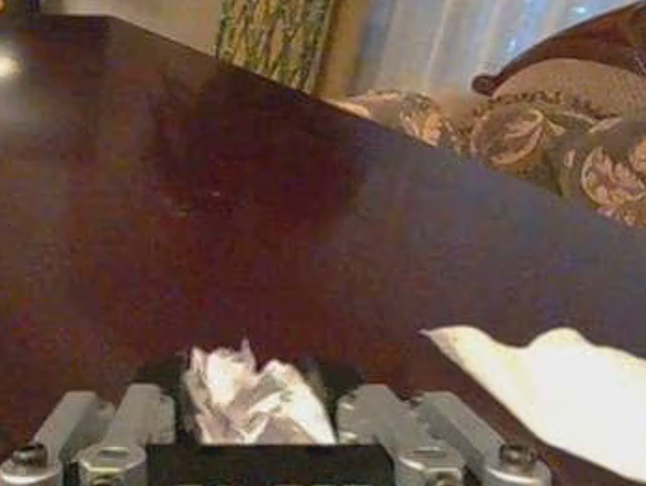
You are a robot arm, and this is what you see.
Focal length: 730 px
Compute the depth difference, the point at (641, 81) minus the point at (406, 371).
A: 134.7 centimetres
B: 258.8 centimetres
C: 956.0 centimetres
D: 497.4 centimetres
A

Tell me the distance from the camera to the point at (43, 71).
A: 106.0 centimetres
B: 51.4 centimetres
B

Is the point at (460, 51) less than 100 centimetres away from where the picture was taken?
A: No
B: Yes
A

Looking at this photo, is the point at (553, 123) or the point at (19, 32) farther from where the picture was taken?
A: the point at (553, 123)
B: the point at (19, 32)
A

